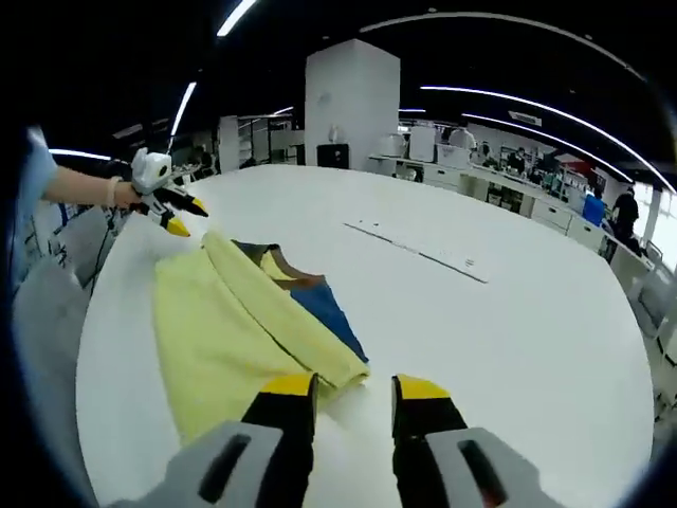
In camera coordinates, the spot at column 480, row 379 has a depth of 15.8 cm.
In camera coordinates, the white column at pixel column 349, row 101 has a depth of 208.6 cm.
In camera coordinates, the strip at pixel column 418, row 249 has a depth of 35.9 cm.
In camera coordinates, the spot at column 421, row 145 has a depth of 188.5 cm.
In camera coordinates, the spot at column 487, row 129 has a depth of 439.7 cm.
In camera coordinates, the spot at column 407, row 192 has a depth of 73.2 cm.
